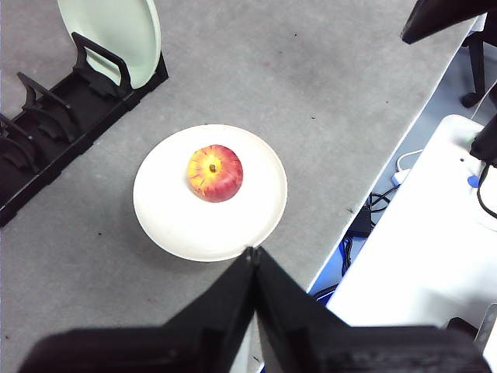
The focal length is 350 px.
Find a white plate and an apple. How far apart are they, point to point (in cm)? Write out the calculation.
White plate: pixel (194, 228), depth ~ 45.5 cm
Apple: pixel (214, 172), depth ~ 45.1 cm
Gap in the image plane ~ 7.7 cm
Depth gap = 45.5 - 45.1 = 0.4 cm
Distance = sqrt(gap in the image plane**2 + depth gap**2) = sqrt(7.7**2 + 0.4**2) = 7.7 cm
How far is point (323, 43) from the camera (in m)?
0.63
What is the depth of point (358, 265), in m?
0.45
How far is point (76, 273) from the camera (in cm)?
43.5
